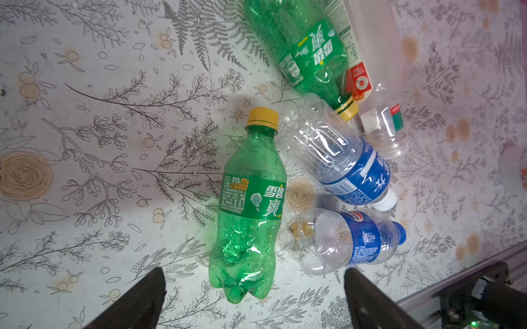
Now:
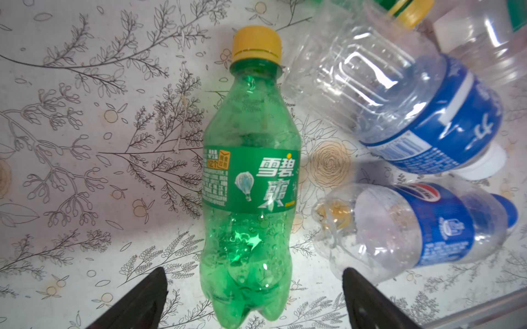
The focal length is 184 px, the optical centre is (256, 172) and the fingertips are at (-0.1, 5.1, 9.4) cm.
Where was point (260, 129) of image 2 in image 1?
[265, 167]
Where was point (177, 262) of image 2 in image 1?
[181, 263]
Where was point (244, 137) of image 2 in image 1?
[254, 171]
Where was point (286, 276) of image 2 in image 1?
[272, 269]
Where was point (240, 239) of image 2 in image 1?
[248, 237]
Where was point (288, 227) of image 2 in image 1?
[276, 232]
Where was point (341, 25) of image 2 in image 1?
[313, 118]
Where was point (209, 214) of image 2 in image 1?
[227, 219]
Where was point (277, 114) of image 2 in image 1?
[274, 159]
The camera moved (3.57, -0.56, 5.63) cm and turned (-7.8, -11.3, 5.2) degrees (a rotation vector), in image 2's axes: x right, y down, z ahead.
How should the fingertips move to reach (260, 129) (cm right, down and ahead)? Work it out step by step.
Same point in image 1: (265, 167)
Lens distortion: small
Without the rotation = (265, 167) rotated by (7.8, 11.3, -5.2) degrees = (301, 139)
Disparity in x = 301 - 260 = 41 px
Pixels from centre = 301 - 256 = 45 px
Depth = (focal length × move right - pixels from centre × move ahead) / disparity = (184 × 3.57 - 45 × 5.63) / 41 = (656.88 - 253.35) / 41 = 403.53 / 41 = 9.8 cm
Right of the camera = (x - centre x) × depth / focal length = (260 - 256) × 9.8 / 184 = 0.2 cm
Down from the camera = (y - centre y) × depth / focal length = (129 - 172) × 9.8 / 184 = -2.3 cm
From the fingertips = (right, down, depth) - fingertips = (0.2, -2.3, 9.8) - (-0.1, 5.1, 9.4) = (0.3, -7.4, 0.4) cm
Is that point where the fingertips would close? no
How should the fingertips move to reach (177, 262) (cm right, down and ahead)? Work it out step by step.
Same point in image 1: (181, 263)
Lens distortion: small
Without the rotation = (181, 263) rotated by (7.8, 11.3, -5.2) degrees = (230, 234)
Disparity in x = 230 - 177 = 53 px
Pixels from centre = 230 - 256 = -26 px
Depth = (focal length × move right - pixels from centre × move ahead) / disparity = (184 × 3.57 - (-26) × 5.63) / 53 = (656.88 - (-146.38)) / 53 = 803.26 / 53 = 15.2 cm
Right of the camera ≈ -6.5 cm
Down from the camera ≈ 6.9 cm
From the fingertips = (right, down, depth) - fingertips = (-6.5, 6.9, 15.2) - (-0.1, 5.1, 9.4) = (-6.4, 1.8, 5.8) cm
Is that point where the fingertips would close? no
